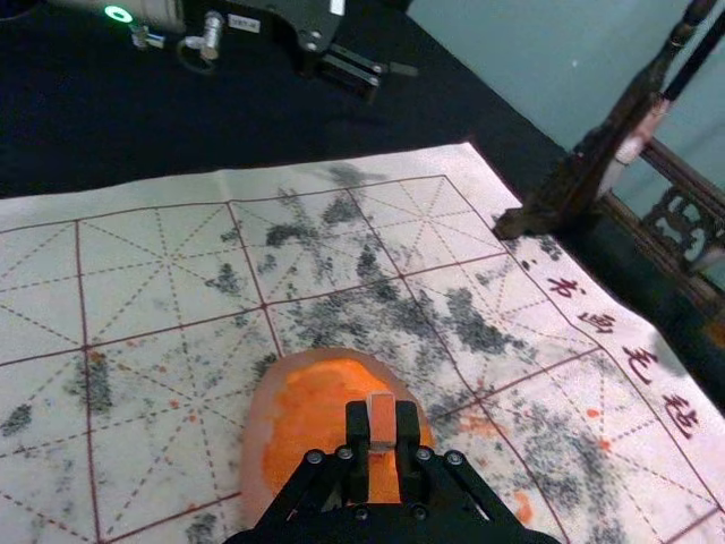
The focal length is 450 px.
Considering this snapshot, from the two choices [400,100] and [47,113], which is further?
[400,100]

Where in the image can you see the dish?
[258, 448]

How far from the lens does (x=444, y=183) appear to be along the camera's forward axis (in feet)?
1.296

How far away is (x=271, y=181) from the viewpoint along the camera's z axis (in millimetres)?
355

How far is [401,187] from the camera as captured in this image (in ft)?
1.249

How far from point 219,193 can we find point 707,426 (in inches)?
14.07

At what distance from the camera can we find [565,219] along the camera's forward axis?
1.176ft

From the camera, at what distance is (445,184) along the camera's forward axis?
0.394 m

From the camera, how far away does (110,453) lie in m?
0.206

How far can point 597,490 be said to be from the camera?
23.0 centimetres

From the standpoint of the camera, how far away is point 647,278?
35.2 cm

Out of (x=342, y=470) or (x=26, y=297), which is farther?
(x=26, y=297)

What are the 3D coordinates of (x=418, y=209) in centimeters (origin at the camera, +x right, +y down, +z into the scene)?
(4.8, -5.1, 36.5)

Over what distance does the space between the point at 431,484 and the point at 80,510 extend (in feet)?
0.522

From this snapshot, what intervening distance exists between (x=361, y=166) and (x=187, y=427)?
256mm

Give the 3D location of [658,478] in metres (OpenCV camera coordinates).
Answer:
(0.163, 0.112, 0.240)

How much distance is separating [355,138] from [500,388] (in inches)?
10.30

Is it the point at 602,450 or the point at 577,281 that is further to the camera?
the point at 577,281

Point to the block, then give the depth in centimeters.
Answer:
[381, 419], 14.8 centimeters
